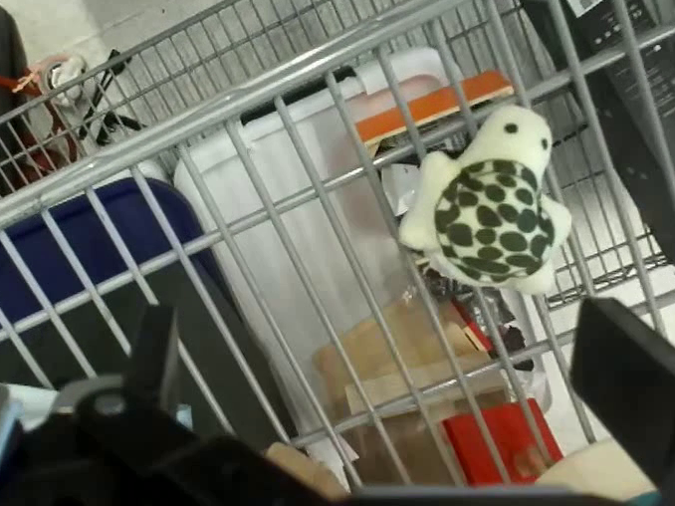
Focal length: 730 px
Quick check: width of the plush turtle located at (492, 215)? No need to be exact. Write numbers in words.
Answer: Two inches
